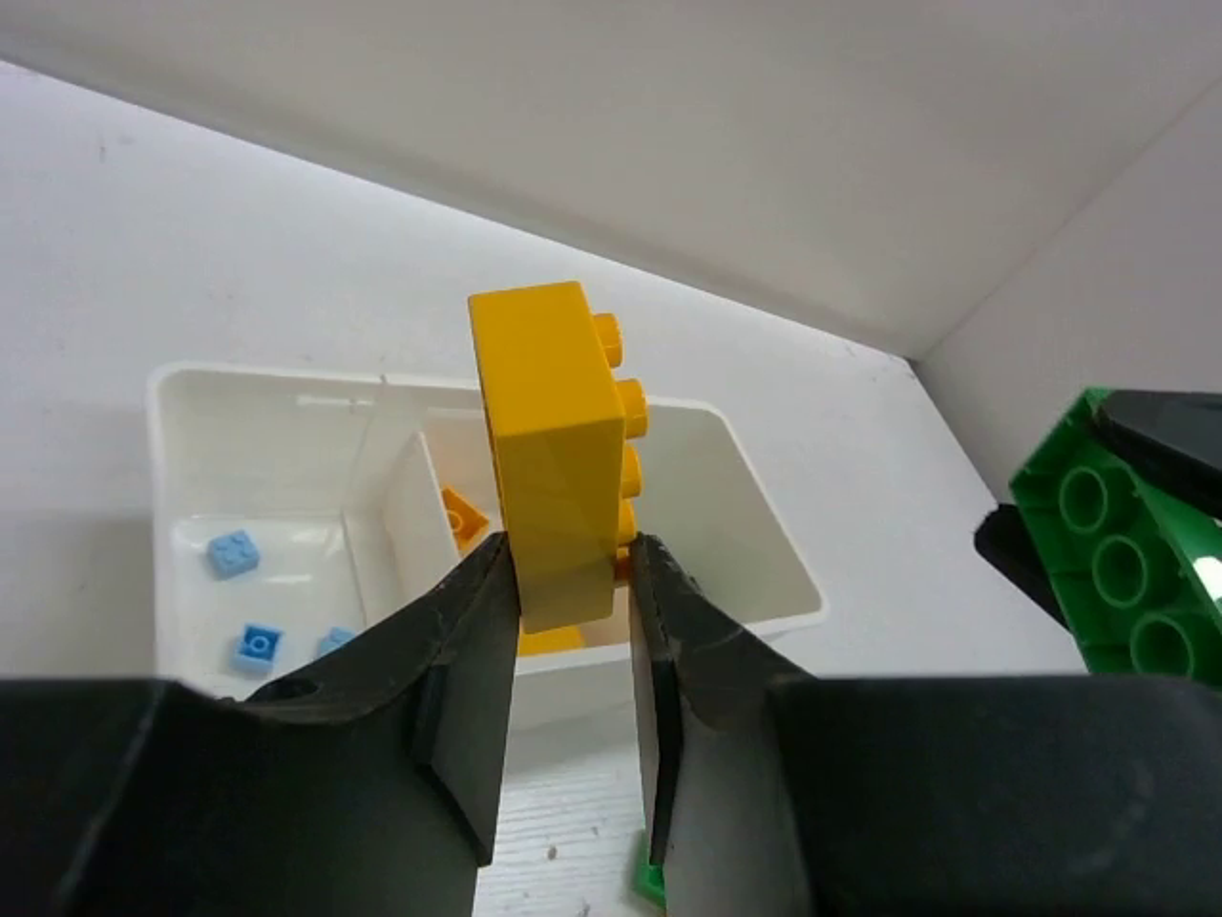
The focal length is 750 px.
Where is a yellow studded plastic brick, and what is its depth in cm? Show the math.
Pixel: (562, 419)
Opposite edges: (496, 465), (622, 445)
Size in pixels = √((622 - 496)² + (465 - 445)²) = 128 px
True size ≈ 1.8 cm
Distance = focal length × true size / size in pixels = 750 × 1.8 / 128 = 10.5 cm
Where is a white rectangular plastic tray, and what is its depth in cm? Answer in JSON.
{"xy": [319, 463], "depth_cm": 34.1}
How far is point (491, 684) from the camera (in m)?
0.110
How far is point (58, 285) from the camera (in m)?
0.379
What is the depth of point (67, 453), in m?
0.327
